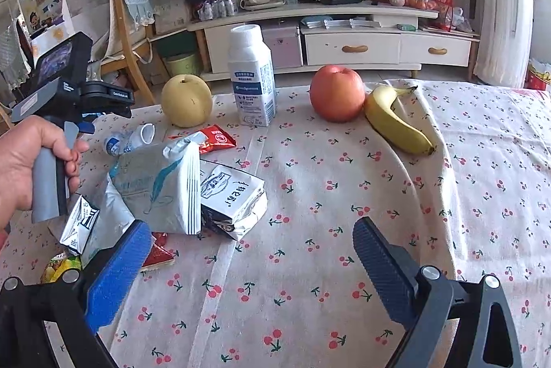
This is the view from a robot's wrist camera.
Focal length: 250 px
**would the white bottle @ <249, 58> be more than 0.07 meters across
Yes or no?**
no

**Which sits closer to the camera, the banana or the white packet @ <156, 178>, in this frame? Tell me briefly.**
I'd say the white packet.

